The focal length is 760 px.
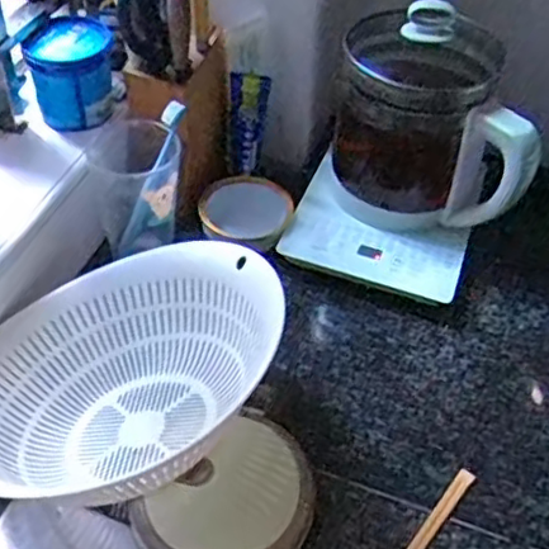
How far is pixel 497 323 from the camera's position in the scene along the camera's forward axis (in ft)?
2.521

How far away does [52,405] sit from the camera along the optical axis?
0.636m

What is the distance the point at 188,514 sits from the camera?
1.890ft

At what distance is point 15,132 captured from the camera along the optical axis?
757 millimetres

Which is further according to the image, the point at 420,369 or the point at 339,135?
the point at 339,135

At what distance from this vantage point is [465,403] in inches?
28.00

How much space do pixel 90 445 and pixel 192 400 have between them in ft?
0.299

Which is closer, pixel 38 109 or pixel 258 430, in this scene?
pixel 258 430

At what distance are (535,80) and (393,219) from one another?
8.51 inches

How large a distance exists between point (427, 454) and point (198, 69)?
0.431 metres

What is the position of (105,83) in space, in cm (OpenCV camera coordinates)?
(-16.8, -19.0, 73.5)

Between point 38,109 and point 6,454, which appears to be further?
point 38,109

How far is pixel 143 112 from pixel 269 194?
16.4cm

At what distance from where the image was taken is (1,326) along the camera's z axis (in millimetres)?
626

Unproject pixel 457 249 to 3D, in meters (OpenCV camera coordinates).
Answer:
(0.187, -0.027, 0.792)

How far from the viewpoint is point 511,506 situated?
25.39 inches

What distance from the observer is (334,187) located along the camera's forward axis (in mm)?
827

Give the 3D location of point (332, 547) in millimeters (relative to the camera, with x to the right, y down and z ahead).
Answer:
(44, 210, 598)

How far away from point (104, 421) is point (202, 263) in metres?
0.158

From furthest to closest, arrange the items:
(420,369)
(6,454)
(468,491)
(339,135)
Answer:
(339,135)
(420,369)
(468,491)
(6,454)

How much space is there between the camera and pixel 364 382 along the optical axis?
2.331 ft

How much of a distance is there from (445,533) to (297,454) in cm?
13.0

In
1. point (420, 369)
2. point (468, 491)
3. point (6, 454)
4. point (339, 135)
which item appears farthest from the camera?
point (339, 135)
